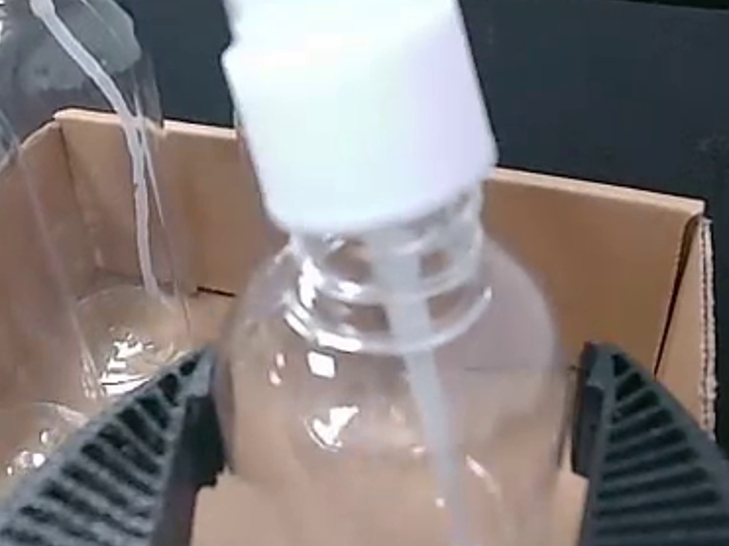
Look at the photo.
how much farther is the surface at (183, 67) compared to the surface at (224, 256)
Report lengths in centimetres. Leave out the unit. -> 9.2
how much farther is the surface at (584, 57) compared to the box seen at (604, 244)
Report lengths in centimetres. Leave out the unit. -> 12.4
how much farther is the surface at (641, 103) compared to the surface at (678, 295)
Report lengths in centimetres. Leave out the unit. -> 10.3
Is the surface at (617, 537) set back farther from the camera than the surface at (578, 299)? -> Nope
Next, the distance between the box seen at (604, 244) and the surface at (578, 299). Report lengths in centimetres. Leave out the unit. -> 1.6
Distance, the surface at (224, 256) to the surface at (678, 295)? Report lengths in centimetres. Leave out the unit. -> 11.4
